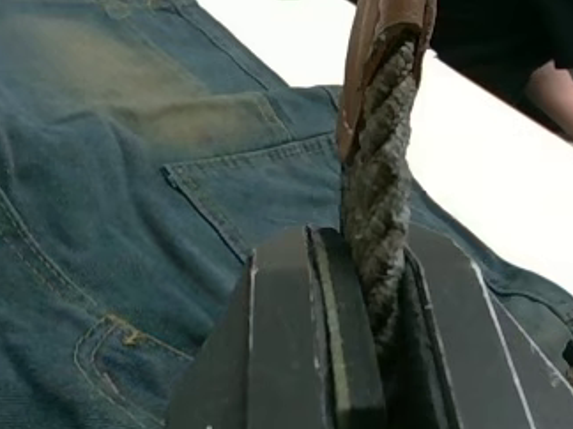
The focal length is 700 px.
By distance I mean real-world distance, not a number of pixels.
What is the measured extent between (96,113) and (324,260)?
31.4cm

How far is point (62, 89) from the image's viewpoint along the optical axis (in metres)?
0.40

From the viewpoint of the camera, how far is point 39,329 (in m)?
0.26

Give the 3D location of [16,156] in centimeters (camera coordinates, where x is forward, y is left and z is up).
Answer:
(30.9, 11.9, 2.6)

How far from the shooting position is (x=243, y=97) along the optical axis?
1.437ft

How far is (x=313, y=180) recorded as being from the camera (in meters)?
0.42

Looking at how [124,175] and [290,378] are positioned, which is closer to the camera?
[290,378]

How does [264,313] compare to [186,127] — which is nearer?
[264,313]

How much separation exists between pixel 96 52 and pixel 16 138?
161mm

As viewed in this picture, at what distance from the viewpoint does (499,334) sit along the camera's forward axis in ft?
0.21

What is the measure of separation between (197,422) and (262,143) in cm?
37.0

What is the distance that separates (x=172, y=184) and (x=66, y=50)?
0.15m

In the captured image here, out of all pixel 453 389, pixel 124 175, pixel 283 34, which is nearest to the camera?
pixel 453 389

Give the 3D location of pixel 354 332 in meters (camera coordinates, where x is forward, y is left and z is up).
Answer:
(0.067, -0.006, -0.011)

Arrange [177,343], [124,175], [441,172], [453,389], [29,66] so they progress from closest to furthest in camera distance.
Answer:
[453,389]
[177,343]
[124,175]
[29,66]
[441,172]

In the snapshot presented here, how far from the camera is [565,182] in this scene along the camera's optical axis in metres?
0.60

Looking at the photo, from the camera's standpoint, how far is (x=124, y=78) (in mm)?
443

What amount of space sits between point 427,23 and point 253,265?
0.112 feet

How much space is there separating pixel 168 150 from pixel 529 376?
1.097 feet

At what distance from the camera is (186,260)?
317 mm

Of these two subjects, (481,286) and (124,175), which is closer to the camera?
(481,286)

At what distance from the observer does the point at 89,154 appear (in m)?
0.34

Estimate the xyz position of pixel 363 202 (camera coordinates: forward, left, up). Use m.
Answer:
(0.074, -0.008, 0.001)
